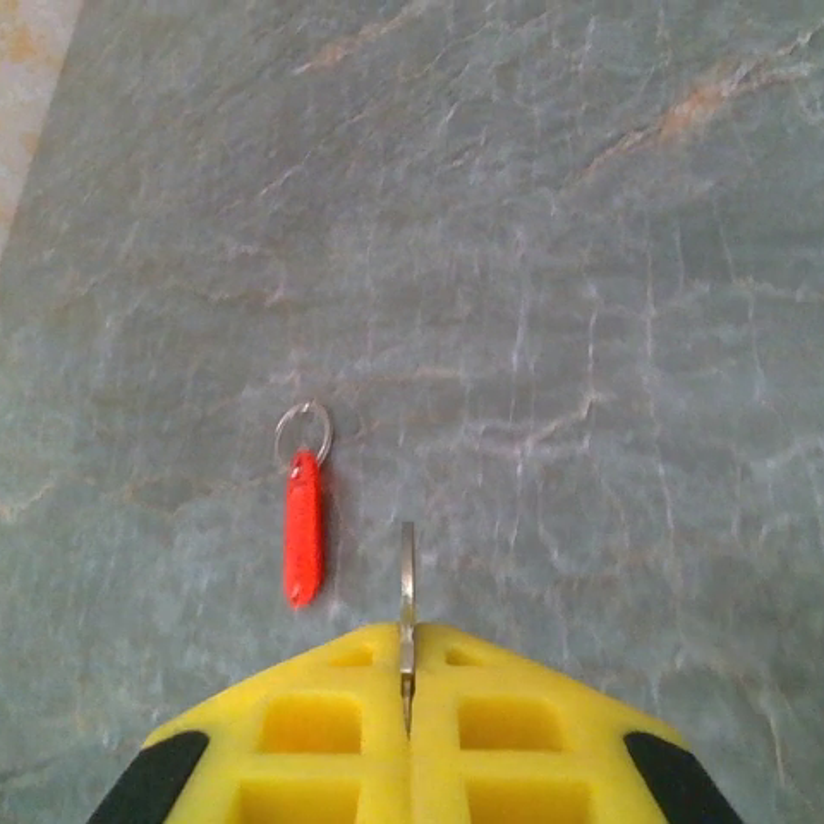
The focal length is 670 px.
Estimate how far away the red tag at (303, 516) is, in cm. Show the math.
Real span ≈ 4.9 cm
Opposite edges: (303, 450), (303, 605)
Span in pixels = 605 - 450 = 155 px
Distance = focal length · real span / span in pixels = 670 · 4.9 / 155 = 21.2 cm
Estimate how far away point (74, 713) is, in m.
0.30
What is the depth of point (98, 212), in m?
0.41
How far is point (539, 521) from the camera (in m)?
0.16
